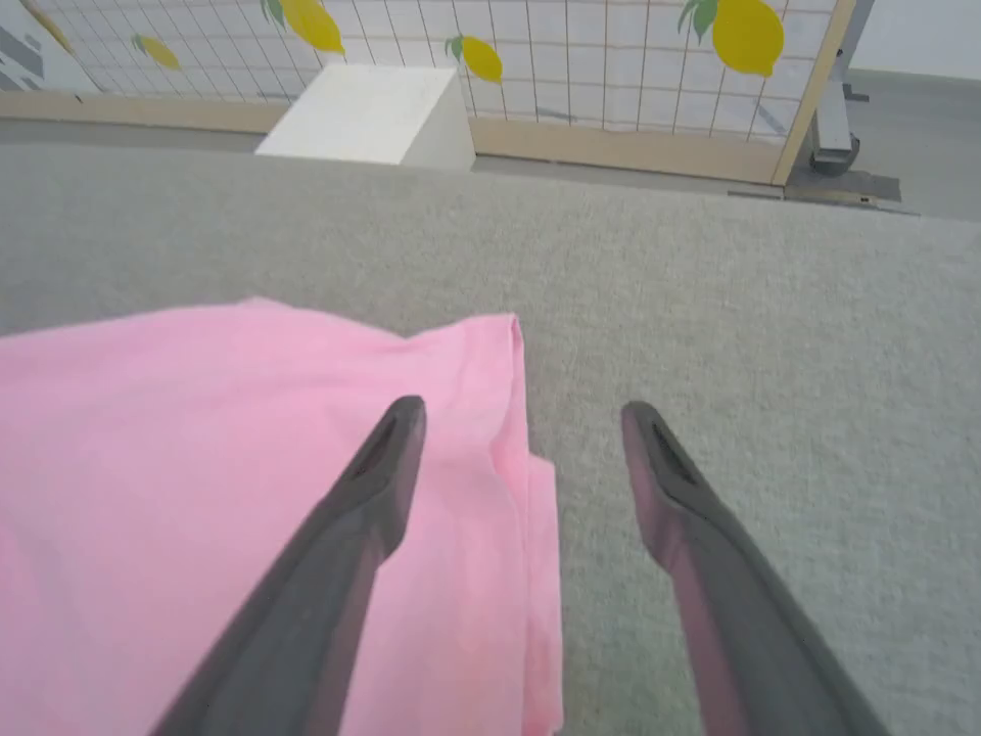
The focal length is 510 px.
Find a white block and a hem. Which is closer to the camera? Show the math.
White block: at (372, 113), depth ≈ 67.9 cm
Hem: at (519, 409), depth ≈ 17.1 cm
Compare the depths: 17.1 < 67.9
Answer: hem
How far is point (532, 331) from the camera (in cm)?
19.8
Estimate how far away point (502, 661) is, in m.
0.132
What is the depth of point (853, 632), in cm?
13.3
